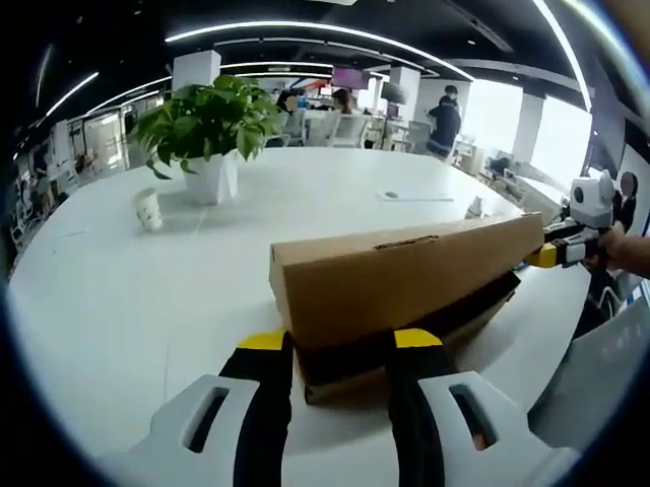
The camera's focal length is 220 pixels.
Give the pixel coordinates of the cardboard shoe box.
(400, 295)
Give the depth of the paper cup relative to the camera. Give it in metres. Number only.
0.326
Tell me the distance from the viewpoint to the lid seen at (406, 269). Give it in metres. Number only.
0.094
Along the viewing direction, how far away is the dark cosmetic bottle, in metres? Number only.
not in frame
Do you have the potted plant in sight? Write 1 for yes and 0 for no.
1
